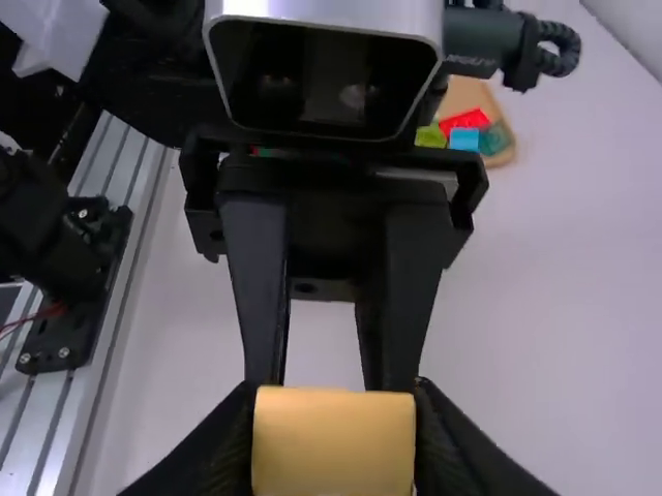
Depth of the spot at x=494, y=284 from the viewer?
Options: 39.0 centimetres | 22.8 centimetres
39.0 centimetres

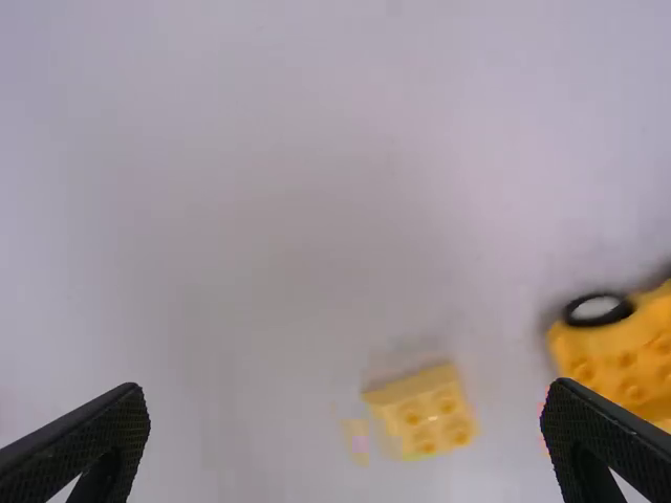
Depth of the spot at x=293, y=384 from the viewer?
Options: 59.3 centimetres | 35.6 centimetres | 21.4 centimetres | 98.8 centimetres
21.4 centimetres

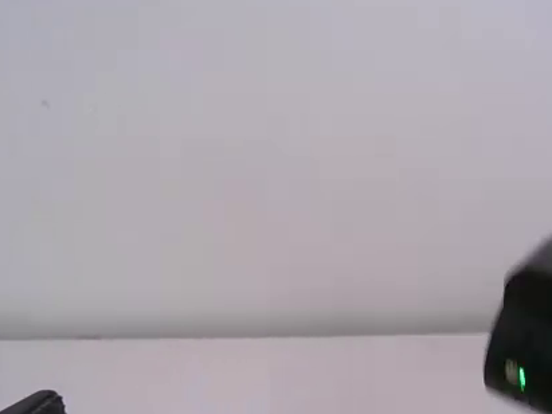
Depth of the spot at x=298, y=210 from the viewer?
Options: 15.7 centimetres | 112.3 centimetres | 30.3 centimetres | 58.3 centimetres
58.3 centimetres

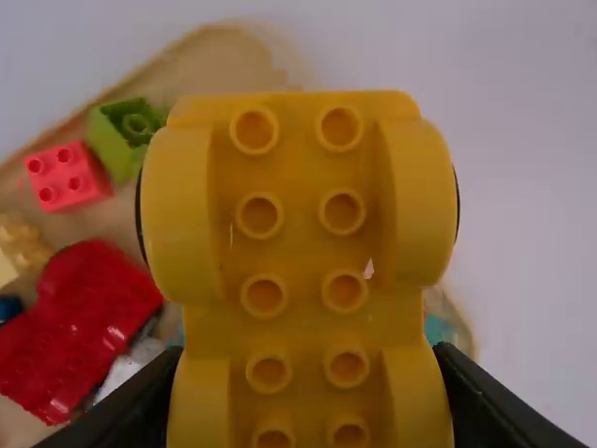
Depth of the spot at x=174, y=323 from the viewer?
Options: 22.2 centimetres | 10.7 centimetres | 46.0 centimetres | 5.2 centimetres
22.2 centimetres

